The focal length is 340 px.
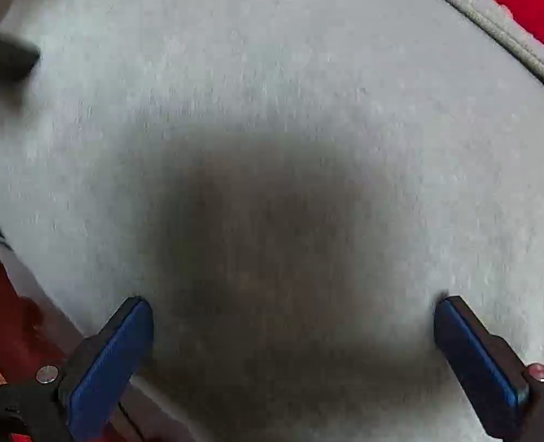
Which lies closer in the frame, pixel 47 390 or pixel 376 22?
pixel 47 390

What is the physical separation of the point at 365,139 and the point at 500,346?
8.7cm

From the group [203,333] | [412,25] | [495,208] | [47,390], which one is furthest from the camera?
[412,25]

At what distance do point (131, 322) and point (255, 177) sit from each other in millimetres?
61

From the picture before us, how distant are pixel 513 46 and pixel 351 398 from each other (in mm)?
260

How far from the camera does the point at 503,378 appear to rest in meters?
0.06

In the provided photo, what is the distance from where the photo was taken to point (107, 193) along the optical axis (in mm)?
100

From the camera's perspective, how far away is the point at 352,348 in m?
0.10

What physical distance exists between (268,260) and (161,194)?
0.133 feet

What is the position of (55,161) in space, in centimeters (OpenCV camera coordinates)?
(-7.6, -2.0, 9.9)

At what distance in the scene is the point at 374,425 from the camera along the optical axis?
3.71 inches

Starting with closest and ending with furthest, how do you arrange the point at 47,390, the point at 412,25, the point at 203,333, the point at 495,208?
the point at 47,390 → the point at 203,333 → the point at 495,208 → the point at 412,25

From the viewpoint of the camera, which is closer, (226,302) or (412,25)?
(226,302)

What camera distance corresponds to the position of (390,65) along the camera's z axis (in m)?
0.13

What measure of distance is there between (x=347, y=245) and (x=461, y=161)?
0.216ft

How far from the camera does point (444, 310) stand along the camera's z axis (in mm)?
100

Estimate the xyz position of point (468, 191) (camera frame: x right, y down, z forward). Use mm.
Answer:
(81, -12, 122)

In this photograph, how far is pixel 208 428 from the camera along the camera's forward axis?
0.09 metres

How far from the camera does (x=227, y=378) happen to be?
0.09 m

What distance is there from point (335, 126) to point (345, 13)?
68mm

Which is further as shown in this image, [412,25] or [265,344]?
[412,25]

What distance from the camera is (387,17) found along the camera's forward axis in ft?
0.47

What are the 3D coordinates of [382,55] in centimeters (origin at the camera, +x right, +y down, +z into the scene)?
(4.9, -7.5, 13.3)
